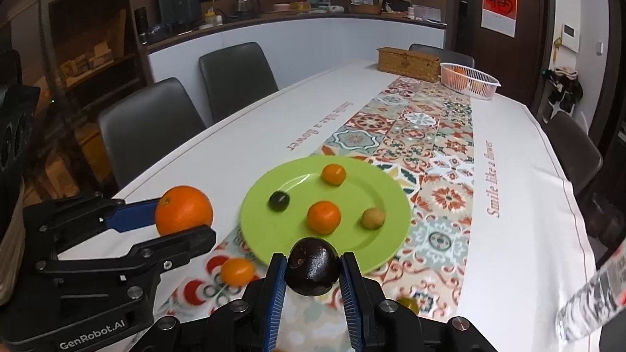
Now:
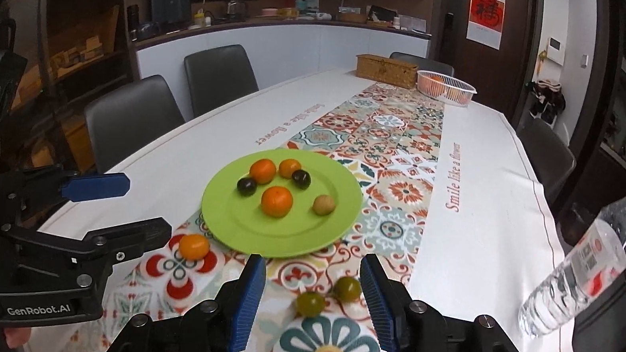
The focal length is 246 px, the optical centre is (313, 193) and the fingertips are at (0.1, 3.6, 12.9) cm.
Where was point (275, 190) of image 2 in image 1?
[322, 205]
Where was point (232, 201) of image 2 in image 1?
[274, 217]
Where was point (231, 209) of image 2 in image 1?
[274, 226]
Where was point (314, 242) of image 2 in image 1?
[368, 260]
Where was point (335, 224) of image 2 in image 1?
[387, 240]
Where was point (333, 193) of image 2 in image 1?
[379, 204]
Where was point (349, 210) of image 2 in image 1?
[399, 222]
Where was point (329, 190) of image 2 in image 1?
[375, 200]
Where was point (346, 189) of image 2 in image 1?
[392, 198]
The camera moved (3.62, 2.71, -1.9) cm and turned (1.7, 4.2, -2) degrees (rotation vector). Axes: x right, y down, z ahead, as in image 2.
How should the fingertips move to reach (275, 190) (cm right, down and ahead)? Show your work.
Same point in image 1: (322, 205)
Lens distortion: small
Corrected for the turn = (322, 205) rotated by (-1.7, -4.2, 2) degrees = (303, 212)
Disparity in x = 303 - 275 = 28 px
Pixels from centre = 303 - 313 = -10 px
Depth = (focal length × move right - pixels from centre × move ahead) / disparity = (246 × 3.62 - (-10) × (-1.9)) / 28 = (890.52 - 19) / 28 = 871.52 / 28 = 31.1 cm
Right of the camera = (x - centre x) × depth / focal length = (275 - 313) × 31.1 / 246 = -4.8 cm
Down from the camera = (y - centre y) × depth / focal length = (190 - 193) × 31.1 / 246 = -0.4 cm
Offset = (right, down, depth) - fingertips = (-4.8, -0.4, 31.1) - (0.1, 3.6, 12.9) = (-4.9, -4.0, 18.2) cm
Between the fingers? no
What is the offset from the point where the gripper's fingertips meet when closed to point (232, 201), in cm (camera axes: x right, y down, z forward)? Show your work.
Same point in image 1: (274, 217)
Lens distortion: too large to triangulate
Depth by eye ≈ 33.5 cm
Right of the camera ≈ -11.4 cm
Down from the camera ≈ 1.1 cm
Offset = (right, down, depth) - fingertips = (-11.4, 1.1, 33.5) - (0.1, 3.6, 12.9) = (-11.5, -2.5, 20.6) cm
Between the fingers? no
